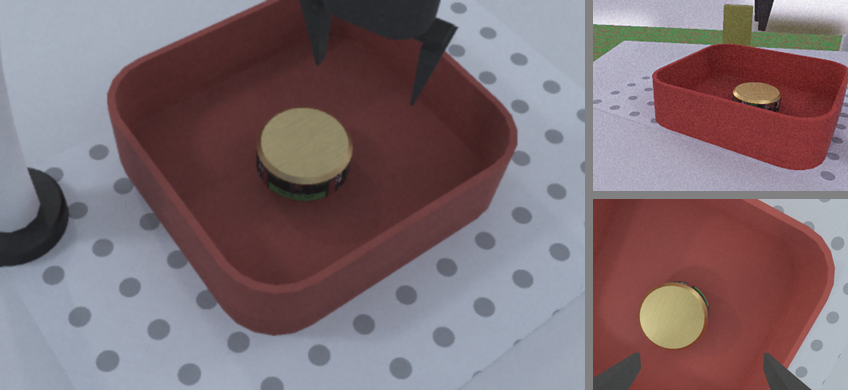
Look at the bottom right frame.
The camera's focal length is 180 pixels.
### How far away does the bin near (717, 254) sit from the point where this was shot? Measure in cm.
Approximately 23.7 cm.

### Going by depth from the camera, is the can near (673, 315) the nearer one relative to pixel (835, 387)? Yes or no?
Yes.

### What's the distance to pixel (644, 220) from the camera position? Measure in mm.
Approximately 231 mm.

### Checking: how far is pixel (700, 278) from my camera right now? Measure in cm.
Approximately 24.1 cm.

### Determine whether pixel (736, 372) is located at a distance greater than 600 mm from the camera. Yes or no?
No.

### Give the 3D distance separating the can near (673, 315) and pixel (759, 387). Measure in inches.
Approximately 5.1 in.

